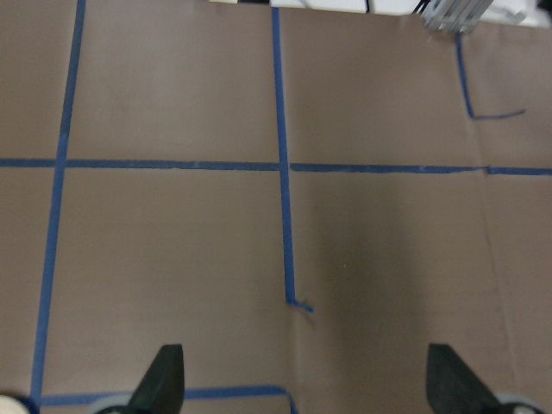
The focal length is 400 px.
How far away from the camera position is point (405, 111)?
49.9cm

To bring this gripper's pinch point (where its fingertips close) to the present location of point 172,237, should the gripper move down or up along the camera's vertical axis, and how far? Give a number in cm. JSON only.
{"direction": "up", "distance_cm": 2.7}

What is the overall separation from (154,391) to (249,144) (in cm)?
36.7

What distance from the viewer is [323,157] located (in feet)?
1.529

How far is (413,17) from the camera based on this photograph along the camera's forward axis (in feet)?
1.774

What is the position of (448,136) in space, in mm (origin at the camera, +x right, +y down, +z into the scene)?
(212, -90, 497)

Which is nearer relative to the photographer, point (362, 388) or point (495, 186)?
point (362, 388)

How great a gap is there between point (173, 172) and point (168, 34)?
18.0 centimetres

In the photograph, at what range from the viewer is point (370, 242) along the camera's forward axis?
44.3cm

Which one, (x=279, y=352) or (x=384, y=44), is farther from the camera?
(x=384, y=44)

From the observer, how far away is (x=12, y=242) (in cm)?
39.5

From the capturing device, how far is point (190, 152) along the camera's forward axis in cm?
44.7

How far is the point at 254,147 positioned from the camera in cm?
45.8

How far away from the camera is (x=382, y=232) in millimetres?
449

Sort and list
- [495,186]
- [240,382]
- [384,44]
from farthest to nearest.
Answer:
[384,44] → [495,186] → [240,382]

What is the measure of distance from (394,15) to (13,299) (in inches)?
22.12

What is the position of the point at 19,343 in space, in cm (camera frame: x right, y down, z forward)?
(-24.2, 12.6, 37.2)

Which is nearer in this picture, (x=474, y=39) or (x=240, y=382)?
(x=240, y=382)

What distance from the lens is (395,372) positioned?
1.338 ft

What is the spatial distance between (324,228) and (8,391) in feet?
1.114

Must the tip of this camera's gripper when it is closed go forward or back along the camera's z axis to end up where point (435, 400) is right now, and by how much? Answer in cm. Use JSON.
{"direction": "back", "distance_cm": 2.1}

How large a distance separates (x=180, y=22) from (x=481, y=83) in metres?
0.397

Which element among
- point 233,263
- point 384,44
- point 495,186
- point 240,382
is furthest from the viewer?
point 384,44

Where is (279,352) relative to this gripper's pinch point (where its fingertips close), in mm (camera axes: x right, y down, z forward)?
(-11, 86, 238)

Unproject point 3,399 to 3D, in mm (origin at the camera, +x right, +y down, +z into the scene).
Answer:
(-245, 170, 353)

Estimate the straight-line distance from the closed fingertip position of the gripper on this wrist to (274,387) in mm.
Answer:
258

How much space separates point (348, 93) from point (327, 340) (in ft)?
0.961
